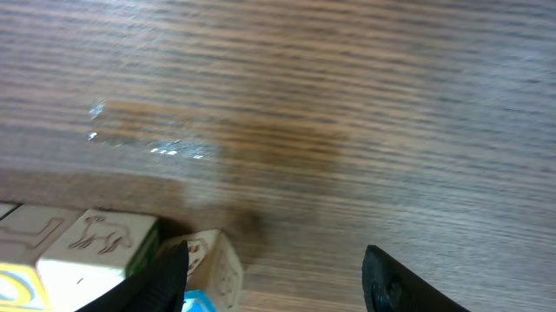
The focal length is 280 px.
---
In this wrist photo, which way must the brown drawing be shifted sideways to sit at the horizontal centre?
right
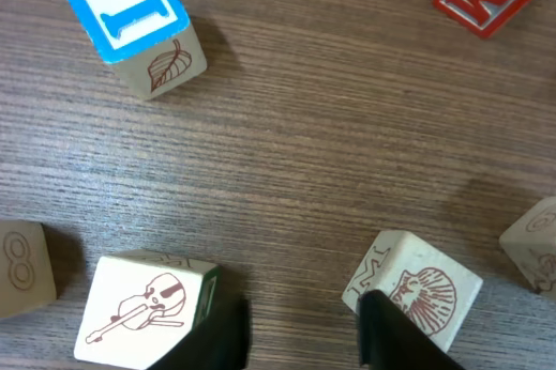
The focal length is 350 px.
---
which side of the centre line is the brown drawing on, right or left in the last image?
right
